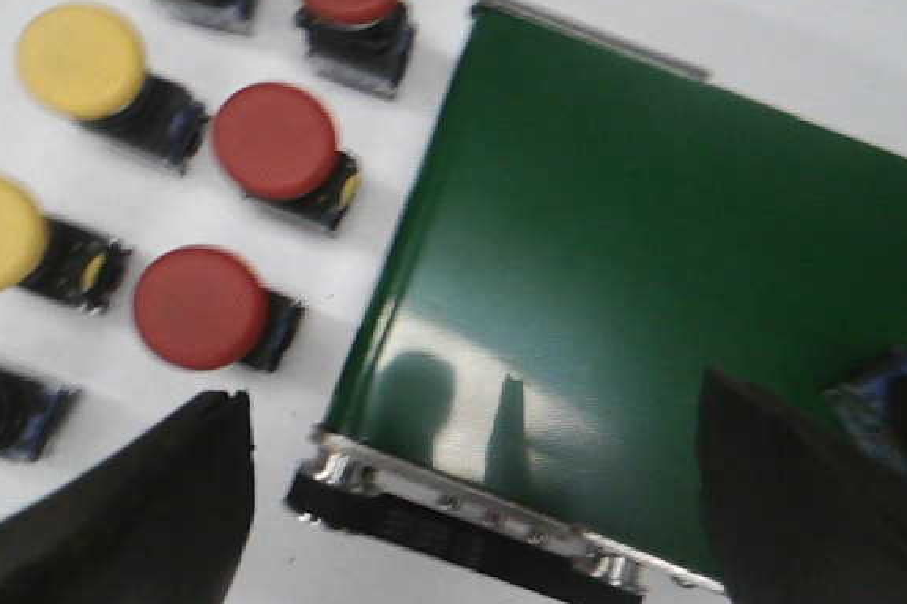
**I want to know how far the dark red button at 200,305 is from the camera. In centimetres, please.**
22.7

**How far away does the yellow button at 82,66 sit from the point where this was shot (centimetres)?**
23.4

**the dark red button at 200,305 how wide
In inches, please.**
1.5

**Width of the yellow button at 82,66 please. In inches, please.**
1.4

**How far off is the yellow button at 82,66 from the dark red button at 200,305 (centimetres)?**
8.1

